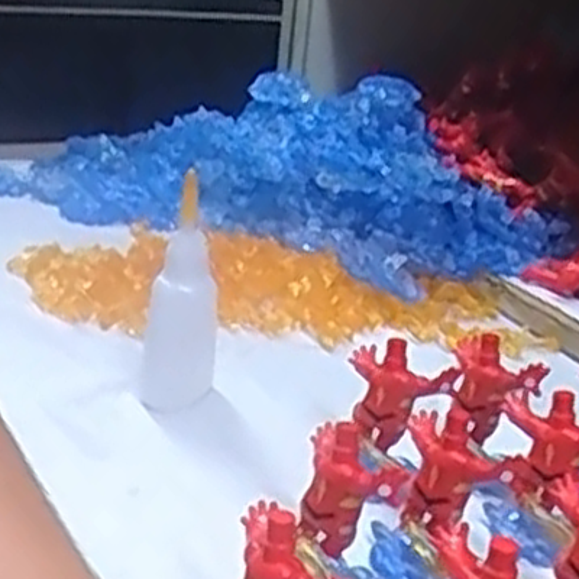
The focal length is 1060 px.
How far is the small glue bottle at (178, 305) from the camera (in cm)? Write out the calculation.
Opposite edges: (191, 168), (168, 411)
Actual span: about 9.0 cm
Span in pixels = sqrt((191 - 168)^2 + (411 - 168)^2) = 244 px
Depth = focal length * actual span / span in pixels = 1060 * 9.0 / 244 = 39.1 cm
